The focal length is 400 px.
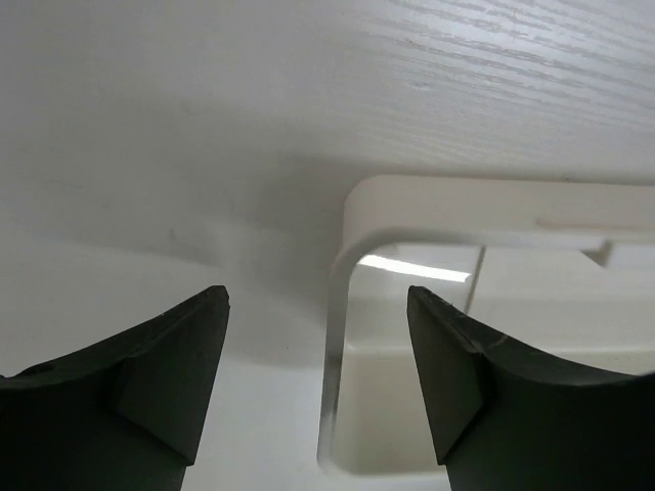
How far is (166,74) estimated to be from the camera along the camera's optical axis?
12.7 centimetres

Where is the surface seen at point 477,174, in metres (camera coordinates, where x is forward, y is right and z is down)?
(0.150, 0.055, -0.029)

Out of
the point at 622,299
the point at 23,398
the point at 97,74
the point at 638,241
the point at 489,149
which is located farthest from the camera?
the point at 622,299

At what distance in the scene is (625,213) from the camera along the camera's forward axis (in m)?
0.123

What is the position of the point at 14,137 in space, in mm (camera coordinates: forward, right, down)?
(133, -106, -38)

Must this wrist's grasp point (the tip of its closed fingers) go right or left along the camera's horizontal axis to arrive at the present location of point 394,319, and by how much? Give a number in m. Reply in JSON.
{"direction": "right", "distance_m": 0.035}

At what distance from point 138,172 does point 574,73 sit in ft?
0.506

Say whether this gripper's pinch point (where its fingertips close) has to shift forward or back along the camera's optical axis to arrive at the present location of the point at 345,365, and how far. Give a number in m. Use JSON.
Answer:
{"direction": "forward", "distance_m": 0.035}

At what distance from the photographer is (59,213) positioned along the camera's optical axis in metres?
0.147

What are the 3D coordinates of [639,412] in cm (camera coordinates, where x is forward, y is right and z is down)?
(4.1, 3.2, 1.7)

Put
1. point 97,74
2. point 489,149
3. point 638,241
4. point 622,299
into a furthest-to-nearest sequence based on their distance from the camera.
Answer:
point 622,299 > point 489,149 > point 97,74 > point 638,241

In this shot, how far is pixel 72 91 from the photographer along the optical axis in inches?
5.01

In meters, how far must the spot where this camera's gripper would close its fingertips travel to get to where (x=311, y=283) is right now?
0.020

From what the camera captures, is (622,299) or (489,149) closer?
(489,149)

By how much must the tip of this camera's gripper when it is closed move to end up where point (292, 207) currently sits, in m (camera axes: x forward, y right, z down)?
(0.002, -0.009, -0.033)

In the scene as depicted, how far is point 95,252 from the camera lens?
15.5 centimetres

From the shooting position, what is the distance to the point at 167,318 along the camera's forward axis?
10.9cm

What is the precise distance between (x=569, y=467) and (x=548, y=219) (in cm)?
7.4

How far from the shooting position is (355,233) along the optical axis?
0.103 meters

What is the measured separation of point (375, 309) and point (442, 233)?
83 millimetres

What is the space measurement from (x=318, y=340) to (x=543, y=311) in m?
0.105

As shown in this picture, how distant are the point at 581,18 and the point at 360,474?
0.168m

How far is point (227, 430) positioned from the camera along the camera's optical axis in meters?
0.211

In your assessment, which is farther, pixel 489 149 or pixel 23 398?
pixel 489 149

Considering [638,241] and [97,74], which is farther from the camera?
[97,74]

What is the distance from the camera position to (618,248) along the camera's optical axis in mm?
98

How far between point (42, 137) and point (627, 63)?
0.199 metres
